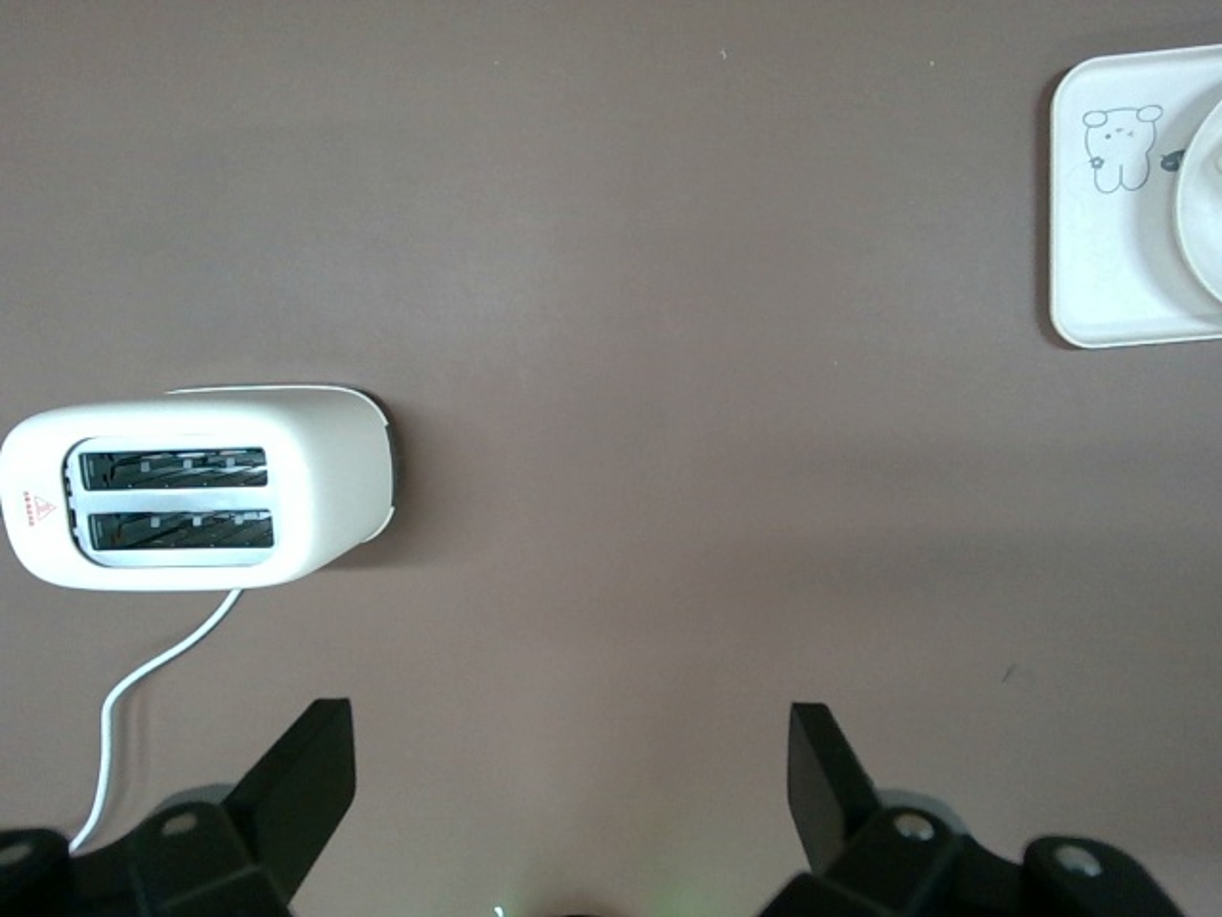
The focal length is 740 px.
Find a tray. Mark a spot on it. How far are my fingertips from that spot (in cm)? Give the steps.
Where the fingertips would meet: at (570, 746), depth: about 16.4 cm
Tray: at (1110, 289), depth: about 58.8 cm
Forward = object depth - fingertip depth = 58.8 - 16.4 = 42.4 cm
Right of the fingertips: about 40.6 cm
Down from the fingertips: about -20.4 cm
Straight-line distance = sqrt(forward^2 + right^2 + down^2) = sqrt(42.4^2 + 40.6^2 + (-20.4)^2) = 62.1 cm
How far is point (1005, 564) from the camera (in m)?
0.629
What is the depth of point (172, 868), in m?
0.097
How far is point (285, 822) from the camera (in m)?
0.122
